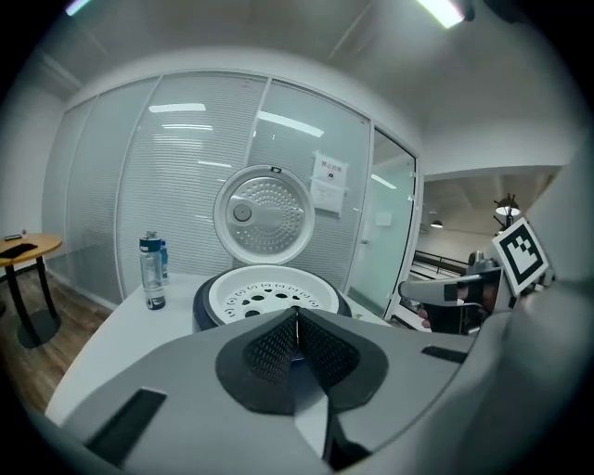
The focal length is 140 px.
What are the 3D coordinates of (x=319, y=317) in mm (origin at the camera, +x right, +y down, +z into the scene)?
(17, 55, 90)

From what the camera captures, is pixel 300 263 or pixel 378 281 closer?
pixel 300 263

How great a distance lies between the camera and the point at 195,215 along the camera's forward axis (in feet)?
2.911

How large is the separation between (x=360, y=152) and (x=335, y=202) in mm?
605

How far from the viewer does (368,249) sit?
2.103m

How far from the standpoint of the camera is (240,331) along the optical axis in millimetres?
70

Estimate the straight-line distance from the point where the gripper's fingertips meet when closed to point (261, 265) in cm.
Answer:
24.2

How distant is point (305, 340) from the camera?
94mm

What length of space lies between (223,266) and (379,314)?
2215 millimetres

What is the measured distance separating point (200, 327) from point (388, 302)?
7.542 feet

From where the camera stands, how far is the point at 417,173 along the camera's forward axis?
1458 mm

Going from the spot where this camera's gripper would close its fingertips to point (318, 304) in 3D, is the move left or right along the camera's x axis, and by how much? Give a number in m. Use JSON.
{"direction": "right", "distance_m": 0.040}

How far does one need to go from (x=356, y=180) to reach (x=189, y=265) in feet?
5.272

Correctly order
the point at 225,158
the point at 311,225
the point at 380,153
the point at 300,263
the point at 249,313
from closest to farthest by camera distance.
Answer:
1. the point at 249,313
2. the point at 311,225
3. the point at 225,158
4. the point at 300,263
5. the point at 380,153

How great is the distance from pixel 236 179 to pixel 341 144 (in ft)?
3.990

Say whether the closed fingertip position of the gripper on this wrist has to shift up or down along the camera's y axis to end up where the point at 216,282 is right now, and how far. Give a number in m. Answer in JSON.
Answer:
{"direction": "down", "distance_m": 0.026}

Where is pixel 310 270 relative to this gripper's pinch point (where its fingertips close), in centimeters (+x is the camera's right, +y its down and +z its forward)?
(12.6, 22.2, 111.1)

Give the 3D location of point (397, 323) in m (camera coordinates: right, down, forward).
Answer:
(1.502, 1.235, 1.611)

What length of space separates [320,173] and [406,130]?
61.40 inches

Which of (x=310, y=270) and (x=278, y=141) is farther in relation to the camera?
(x=310, y=270)

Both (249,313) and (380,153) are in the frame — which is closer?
(249,313)

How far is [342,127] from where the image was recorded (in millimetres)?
1087

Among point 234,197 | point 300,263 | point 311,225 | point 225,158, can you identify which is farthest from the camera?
point 300,263

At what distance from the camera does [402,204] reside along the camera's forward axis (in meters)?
1.528

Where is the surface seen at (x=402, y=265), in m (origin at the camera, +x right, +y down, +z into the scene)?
(1.435, 0.355, 1.604)

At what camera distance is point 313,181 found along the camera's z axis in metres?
1.085

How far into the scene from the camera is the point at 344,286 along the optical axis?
1.362 metres
